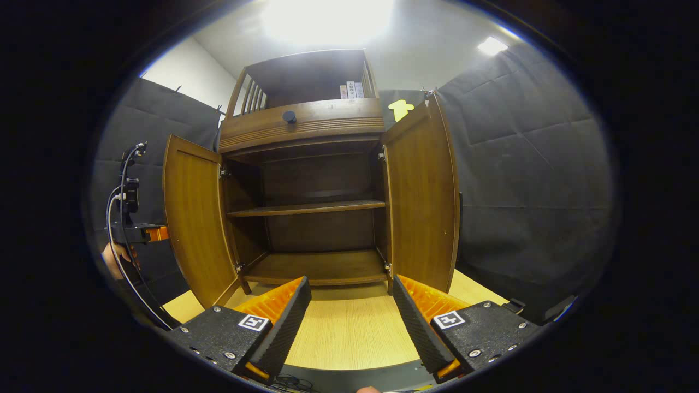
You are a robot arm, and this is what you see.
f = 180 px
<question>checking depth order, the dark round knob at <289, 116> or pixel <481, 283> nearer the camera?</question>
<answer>The dark round knob at <289, 116></answer>
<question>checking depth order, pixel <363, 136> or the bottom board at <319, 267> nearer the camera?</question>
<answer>Pixel <363, 136></answer>
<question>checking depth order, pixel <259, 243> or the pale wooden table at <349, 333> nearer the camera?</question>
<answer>The pale wooden table at <349, 333></answer>
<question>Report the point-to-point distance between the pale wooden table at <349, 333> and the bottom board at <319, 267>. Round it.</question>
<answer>35 cm</answer>
